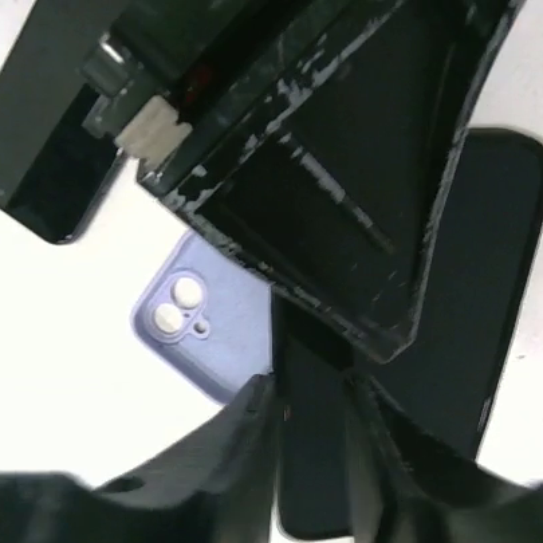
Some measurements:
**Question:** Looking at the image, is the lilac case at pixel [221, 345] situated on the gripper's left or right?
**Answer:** left

